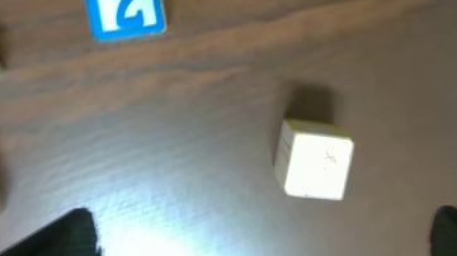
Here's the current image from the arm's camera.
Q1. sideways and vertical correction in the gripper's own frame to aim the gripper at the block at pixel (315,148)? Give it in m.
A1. Right 0.027 metres, then down 0.037 metres.

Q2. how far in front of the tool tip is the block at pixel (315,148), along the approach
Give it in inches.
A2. 3.8 inches.

